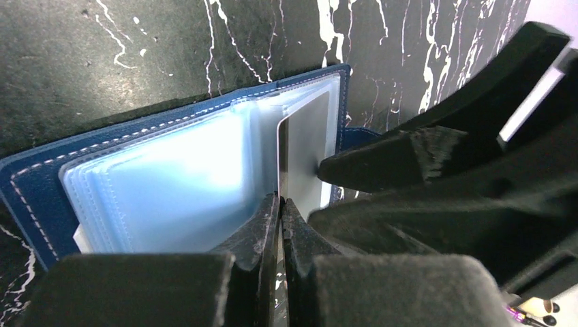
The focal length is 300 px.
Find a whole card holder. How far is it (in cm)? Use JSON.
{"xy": [153, 183], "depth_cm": 10.7}
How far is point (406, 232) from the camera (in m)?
0.124
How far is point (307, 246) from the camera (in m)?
0.084
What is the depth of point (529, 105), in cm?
13.0
